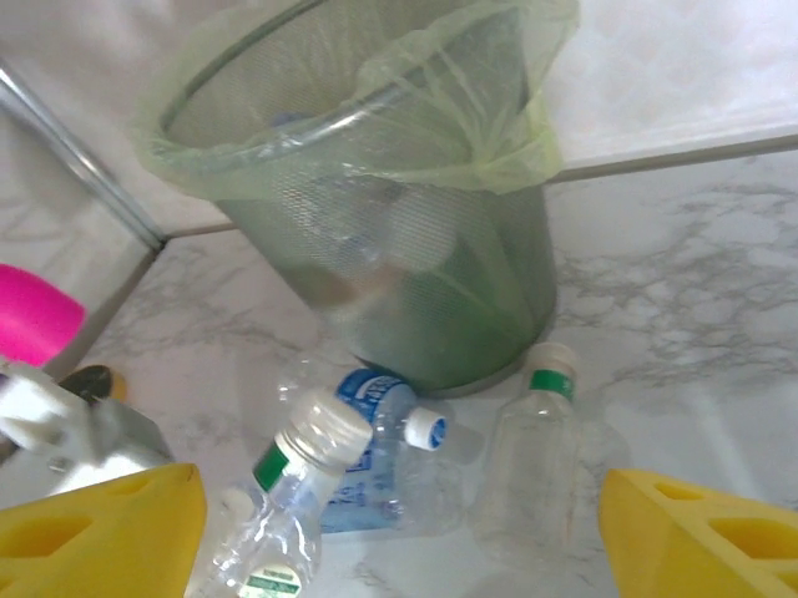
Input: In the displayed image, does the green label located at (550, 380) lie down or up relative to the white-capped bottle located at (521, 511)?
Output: up
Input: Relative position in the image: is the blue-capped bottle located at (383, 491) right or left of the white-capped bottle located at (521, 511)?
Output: left
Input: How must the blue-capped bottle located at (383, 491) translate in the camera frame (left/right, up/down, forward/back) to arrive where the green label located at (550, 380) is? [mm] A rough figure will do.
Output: 126 millimetres right, then 76 millimetres up, then 20 millimetres forward
